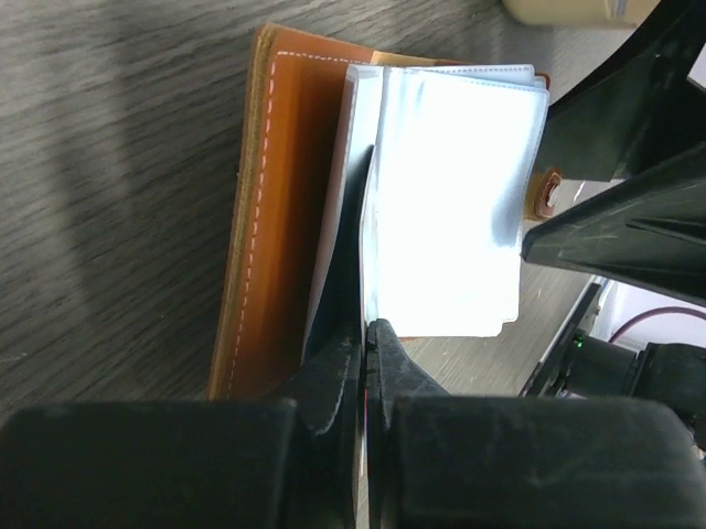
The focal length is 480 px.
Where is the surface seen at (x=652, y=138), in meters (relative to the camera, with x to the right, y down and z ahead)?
(0.136, -0.057, 0.210)

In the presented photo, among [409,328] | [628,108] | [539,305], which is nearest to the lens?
[409,328]

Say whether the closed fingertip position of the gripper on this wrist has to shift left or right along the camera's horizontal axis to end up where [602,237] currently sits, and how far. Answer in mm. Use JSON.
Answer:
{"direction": "right", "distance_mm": 85}

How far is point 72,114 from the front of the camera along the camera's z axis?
0.280 ft

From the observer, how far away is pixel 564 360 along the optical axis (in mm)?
465

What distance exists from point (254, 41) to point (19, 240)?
0.063 metres

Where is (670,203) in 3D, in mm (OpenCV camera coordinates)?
(105, -20, 153)

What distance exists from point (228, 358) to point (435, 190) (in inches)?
3.45

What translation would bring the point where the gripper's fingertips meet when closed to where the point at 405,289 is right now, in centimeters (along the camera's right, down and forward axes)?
(1.6, -1.0, 2.3)

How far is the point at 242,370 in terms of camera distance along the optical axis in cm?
12.2

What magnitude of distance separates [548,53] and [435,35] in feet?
0.386

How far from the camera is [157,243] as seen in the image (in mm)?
105

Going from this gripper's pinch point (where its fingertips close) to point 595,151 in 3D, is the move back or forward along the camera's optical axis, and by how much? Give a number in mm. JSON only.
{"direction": "forward", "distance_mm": 65}

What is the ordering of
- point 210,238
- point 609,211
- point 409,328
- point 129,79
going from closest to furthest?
point 129,79, point 210,238, point 609,211, point 409,328

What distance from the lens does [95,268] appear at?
96mm

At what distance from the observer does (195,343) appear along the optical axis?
12.1 cm

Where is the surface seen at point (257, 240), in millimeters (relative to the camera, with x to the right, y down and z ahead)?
(-23, -6, 116)

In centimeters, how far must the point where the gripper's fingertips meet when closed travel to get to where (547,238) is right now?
7.3

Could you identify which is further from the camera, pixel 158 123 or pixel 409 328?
pixel 409 328

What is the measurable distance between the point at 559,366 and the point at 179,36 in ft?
1.513

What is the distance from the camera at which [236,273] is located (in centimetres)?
11.6

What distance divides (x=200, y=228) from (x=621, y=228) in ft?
0.448

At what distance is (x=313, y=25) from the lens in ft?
0.399

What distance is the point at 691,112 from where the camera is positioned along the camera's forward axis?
0.632ft

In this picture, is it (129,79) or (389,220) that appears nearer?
(129,79)

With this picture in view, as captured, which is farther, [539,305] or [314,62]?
[539,305]

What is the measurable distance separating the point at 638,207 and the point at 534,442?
5.93 inches
